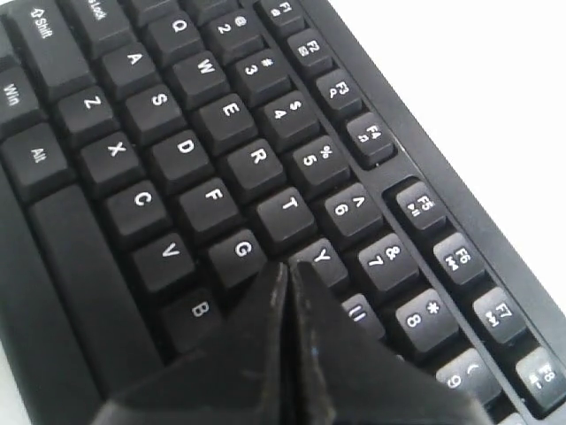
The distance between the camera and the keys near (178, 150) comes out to 14 cm.
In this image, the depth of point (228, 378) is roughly 6 cm.
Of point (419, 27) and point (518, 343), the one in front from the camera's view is point (518, 343).
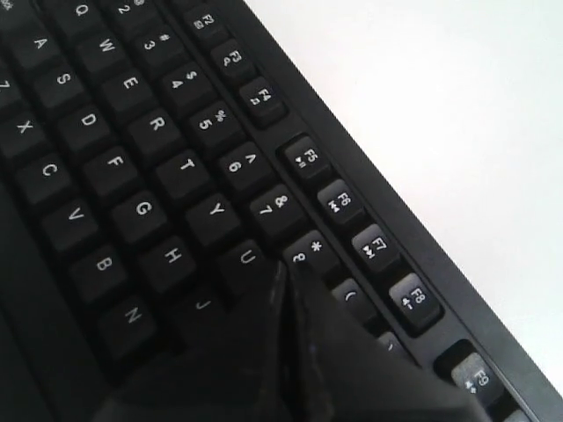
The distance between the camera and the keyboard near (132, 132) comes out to 15 cm.
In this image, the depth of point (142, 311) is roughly 13 cm.
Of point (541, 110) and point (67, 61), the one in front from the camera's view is point (67, 61).
